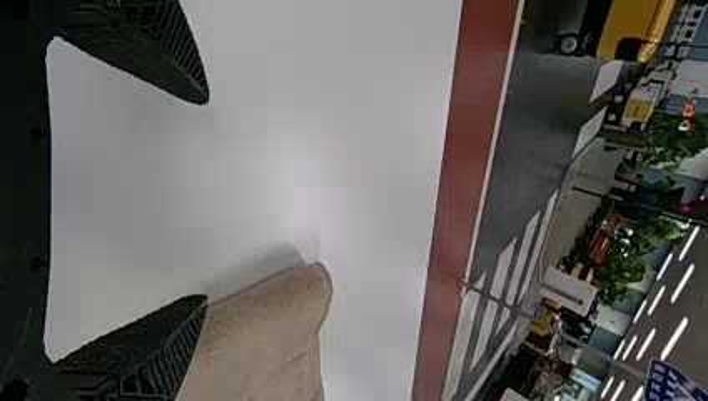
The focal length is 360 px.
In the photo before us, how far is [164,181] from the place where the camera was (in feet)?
0.80

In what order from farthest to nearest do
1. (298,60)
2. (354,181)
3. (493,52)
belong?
(493,52), (354,181), (298,60)

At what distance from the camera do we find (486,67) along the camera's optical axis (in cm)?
246.3

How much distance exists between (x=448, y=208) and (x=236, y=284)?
100.33 inches

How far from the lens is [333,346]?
0.49 meters

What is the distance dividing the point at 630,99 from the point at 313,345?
8673 millimetres

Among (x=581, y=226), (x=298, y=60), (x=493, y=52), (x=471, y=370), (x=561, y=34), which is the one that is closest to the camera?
(x=298, y=60)

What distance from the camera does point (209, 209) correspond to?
27.8 cm

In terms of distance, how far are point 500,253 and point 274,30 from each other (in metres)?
4.36

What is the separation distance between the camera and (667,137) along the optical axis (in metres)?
7.05

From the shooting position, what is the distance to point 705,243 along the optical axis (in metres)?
8.10

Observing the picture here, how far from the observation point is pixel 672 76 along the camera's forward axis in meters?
8.33

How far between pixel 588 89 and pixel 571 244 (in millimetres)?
4871

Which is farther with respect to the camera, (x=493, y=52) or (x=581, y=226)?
(x=581, y=226)

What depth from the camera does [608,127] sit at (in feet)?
23.02

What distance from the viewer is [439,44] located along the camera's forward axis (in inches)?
17.24

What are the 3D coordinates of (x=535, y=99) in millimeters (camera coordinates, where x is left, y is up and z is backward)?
(-1721, 947, -3419)

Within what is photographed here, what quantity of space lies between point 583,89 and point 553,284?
3736mm

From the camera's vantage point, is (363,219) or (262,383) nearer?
(262,383)

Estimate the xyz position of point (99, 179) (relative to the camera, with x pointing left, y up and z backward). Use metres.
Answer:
(0.152, 0.012, -0.214)

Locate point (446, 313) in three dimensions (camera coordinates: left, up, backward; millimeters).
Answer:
(-910, -1125, -3552)

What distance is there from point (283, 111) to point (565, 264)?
918.7cm

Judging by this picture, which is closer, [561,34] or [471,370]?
[561,34]
